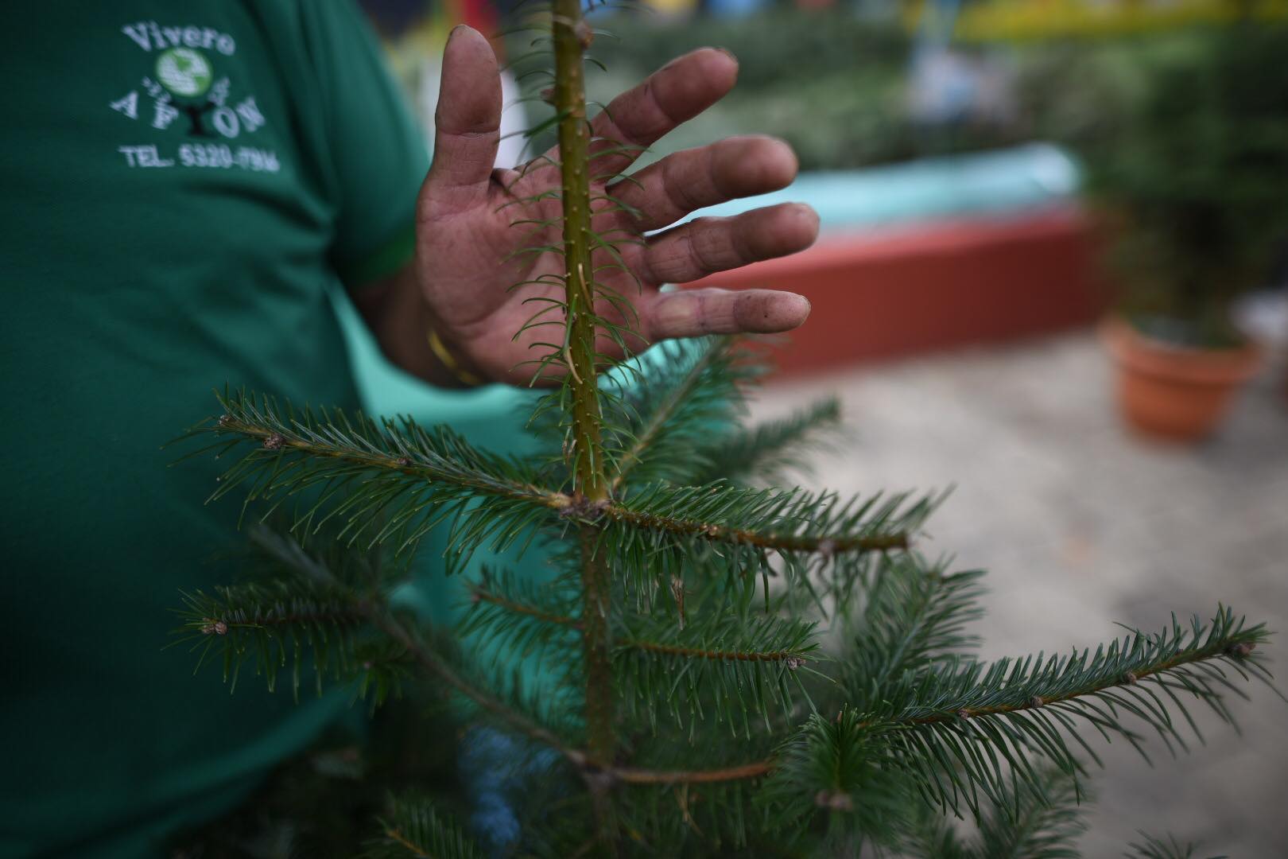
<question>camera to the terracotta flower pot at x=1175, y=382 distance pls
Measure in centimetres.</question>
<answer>Roughly 165.1cm from the viewpoint.</answer>
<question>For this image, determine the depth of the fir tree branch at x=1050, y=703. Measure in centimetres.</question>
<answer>Roughly 39.0cm.</answer>
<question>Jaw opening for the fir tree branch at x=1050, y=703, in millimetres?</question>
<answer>About 53mm, judging by the image.</answer>
